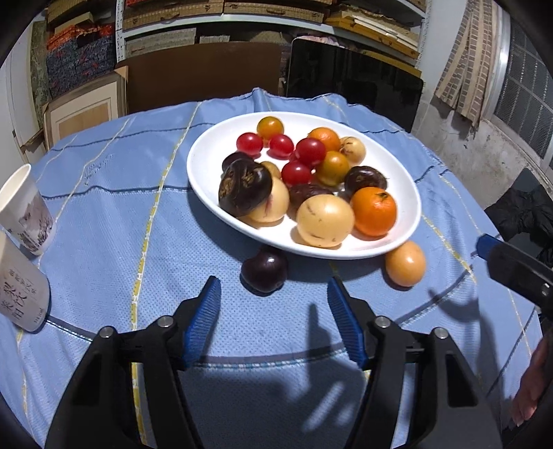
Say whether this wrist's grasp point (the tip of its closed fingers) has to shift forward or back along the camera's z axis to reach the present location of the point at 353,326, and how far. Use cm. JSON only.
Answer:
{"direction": "back", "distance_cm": 5.5}

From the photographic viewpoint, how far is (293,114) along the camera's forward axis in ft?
0.959

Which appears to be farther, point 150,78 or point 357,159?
point 150,78

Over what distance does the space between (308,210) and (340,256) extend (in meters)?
0.039

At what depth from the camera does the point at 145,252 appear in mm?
156

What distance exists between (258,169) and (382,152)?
0.213 meters

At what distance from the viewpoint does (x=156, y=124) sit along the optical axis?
320 mm

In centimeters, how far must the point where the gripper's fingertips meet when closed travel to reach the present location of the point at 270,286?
1.0

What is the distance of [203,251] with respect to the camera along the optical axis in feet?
0.539

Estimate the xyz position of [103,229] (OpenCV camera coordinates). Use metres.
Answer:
(-0.168, 0.002, 0.162)

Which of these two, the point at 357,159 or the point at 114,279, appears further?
the point at 357,159

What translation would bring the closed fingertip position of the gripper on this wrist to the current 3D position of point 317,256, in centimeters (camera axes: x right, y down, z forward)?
(2.8, -1.7, 0.3)

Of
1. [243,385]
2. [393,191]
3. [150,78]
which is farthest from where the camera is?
[150,78]

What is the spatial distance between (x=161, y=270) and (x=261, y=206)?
0.093m

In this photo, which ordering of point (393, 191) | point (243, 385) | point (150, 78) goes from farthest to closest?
point (150, 78) > point (393, 191) > point (243, 385)

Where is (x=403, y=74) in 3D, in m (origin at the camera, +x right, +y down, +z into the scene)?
(0.832, -0.977, 0.898)

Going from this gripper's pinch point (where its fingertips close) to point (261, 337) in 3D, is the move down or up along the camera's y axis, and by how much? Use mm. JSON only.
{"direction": "down", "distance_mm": 37}

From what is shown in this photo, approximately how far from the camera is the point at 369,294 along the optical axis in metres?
0.154

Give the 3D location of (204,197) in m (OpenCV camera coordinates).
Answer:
(-0.051, -0.023, 0.152)

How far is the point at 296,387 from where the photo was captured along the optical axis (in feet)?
0.347

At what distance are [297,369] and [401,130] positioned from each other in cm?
51.8

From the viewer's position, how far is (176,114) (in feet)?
1.136

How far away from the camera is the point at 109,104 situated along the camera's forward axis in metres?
0.715

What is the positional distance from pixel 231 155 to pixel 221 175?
0.025 metres

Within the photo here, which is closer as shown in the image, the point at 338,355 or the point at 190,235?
the point at 338,355

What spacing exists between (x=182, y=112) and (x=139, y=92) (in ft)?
2.697

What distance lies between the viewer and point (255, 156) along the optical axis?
0.797 ft
